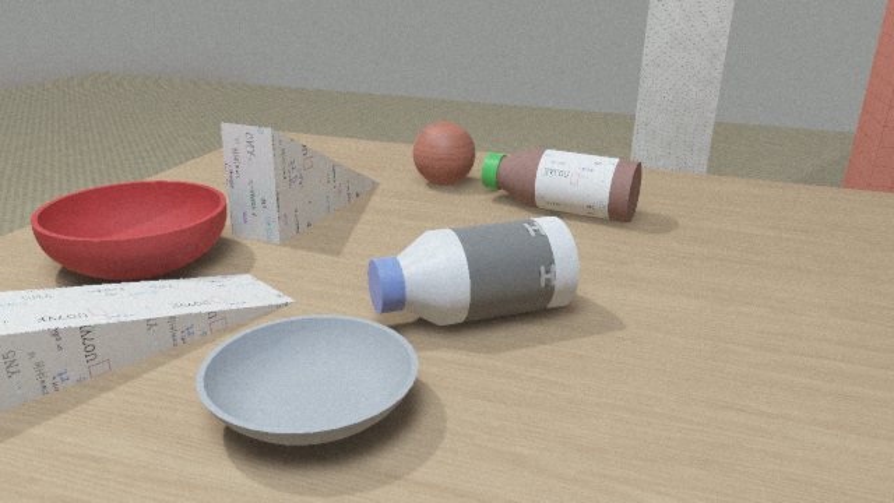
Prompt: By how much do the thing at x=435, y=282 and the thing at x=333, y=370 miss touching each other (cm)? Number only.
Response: 2

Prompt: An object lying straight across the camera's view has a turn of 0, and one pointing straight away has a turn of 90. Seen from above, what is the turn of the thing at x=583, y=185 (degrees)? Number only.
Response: 26

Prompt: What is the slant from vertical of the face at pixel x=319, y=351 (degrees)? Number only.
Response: 51

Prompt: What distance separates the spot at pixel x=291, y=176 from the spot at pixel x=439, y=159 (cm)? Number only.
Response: 15

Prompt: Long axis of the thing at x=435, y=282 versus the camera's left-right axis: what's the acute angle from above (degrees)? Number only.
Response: 21

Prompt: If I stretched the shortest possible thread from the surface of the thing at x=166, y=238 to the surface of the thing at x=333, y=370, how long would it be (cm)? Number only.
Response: 11

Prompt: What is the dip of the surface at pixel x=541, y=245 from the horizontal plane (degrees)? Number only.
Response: 42

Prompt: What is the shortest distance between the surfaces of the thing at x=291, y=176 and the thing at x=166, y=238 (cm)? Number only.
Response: 1

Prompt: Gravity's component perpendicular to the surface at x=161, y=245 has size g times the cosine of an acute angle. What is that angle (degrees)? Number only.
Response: 83

